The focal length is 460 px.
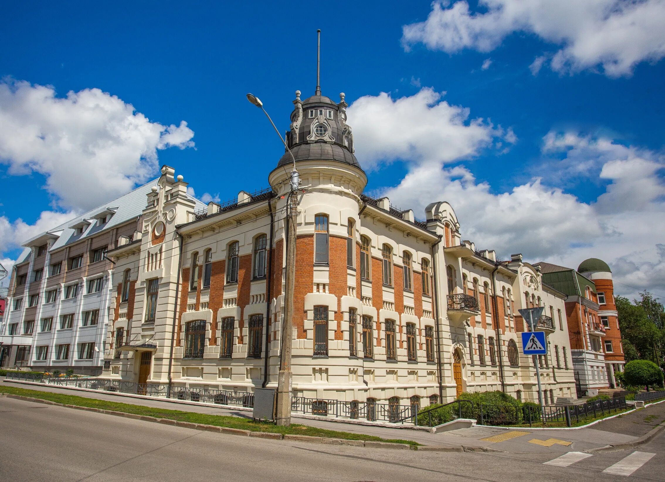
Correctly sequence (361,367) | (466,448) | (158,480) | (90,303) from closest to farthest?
(158,480), (466,448), (361,367), (90,303)

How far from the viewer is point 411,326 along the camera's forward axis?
1035 inches

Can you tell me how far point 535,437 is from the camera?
44.9 ft

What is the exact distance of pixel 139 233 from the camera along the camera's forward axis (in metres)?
32.3

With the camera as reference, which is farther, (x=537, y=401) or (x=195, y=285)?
(x=537, y=401)

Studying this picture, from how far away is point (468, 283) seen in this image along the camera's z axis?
3288 cm

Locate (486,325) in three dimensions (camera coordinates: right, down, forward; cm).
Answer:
(1138, 626, 3400)

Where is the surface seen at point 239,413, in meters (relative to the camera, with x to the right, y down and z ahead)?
(-3.51, 6.50, 17.44)

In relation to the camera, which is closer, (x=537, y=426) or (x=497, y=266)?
(x=537, y=426)

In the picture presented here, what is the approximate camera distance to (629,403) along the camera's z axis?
27.6m

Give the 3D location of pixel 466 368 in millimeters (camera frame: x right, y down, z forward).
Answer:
(8604, 8172, 29594)

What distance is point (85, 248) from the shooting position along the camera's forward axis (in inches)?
1815

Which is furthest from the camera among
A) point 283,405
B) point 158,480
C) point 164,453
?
point 283,405

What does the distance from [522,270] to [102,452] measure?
37.0 metres

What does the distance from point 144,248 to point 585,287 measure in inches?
1943

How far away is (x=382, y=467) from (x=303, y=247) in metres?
12.9

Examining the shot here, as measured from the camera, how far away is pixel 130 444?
1044 cm

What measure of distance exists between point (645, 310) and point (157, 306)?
82717 millimetres

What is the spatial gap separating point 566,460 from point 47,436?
1231cm

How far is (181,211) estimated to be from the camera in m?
29.2

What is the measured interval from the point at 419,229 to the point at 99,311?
99.7 ft

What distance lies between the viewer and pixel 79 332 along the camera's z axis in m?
43.2

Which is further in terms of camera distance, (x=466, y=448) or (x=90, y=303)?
(x=90, y=303)
